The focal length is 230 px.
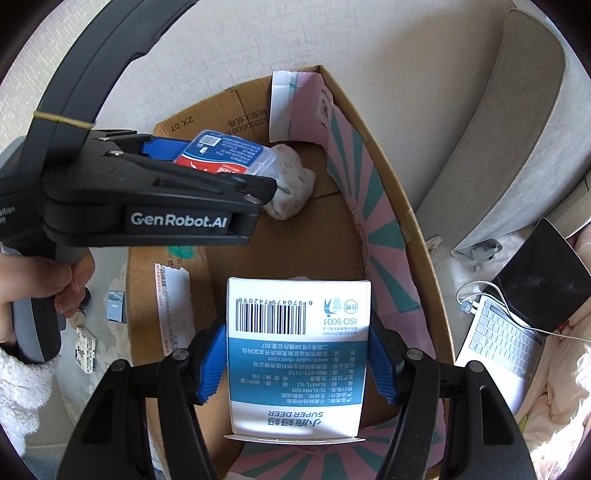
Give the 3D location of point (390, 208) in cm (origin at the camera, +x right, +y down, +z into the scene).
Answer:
(4.5, -1.9, 9.9)

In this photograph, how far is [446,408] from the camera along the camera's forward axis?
0.062 m

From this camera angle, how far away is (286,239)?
0.186 metres

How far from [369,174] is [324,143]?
0.100 metres

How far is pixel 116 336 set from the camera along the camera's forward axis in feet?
0.645

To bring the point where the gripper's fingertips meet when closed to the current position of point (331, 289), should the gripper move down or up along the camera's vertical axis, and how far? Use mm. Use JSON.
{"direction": "up", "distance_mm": 19}

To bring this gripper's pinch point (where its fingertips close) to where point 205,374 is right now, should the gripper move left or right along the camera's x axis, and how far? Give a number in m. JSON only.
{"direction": "left", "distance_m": 0.034}

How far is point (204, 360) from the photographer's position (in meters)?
0.072

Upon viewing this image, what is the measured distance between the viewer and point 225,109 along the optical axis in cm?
16.2

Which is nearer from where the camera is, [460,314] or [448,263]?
[460,314]

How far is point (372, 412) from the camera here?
12.8 cm

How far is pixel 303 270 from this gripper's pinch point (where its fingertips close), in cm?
5.3

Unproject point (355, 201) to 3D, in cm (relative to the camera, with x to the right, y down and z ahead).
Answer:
(4.2, -3.5, 15.4)

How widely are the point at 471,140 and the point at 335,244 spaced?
222 mm

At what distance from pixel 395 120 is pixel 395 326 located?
0.228m

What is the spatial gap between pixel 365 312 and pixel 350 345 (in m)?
0.016

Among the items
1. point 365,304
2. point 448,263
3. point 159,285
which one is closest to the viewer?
point 365,304

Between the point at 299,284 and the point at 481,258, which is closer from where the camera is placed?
the point at 299,284

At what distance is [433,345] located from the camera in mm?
76

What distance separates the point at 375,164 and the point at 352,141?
0.030 metres

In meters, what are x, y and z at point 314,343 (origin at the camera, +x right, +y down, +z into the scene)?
(0.008, 0.040, 0.091)

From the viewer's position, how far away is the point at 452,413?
5.3 cm

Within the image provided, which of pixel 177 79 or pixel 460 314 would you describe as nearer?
pixel 177 79

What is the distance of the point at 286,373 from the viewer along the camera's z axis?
0.088 meters

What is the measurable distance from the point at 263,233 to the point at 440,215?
0.308m

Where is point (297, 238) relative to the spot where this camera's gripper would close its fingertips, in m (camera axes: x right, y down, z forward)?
(0.001, -0.046, 0.056)

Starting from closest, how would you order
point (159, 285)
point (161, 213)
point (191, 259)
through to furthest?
point (161, 213) < point (159, 285) < point (191, 259)
